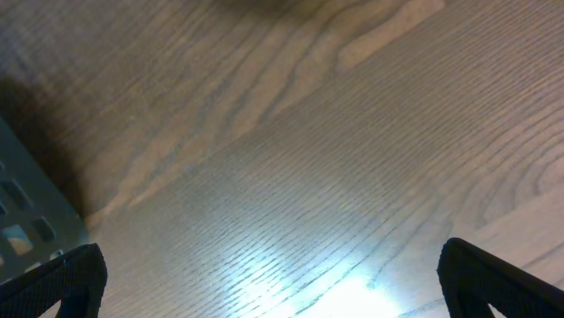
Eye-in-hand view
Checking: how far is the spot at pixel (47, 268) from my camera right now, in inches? Roughly 2.8 inches from the viewpoint.
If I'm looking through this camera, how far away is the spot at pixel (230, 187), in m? Maybe 0.261 metres.
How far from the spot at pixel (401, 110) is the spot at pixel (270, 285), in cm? 19.3 centimetres or so.
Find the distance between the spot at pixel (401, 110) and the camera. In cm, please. About 24.9 centimetres from the camera.
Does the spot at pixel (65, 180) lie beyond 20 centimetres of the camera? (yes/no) yes
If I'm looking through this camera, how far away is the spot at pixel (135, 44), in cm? Somewhere near 25.0 centimetres.
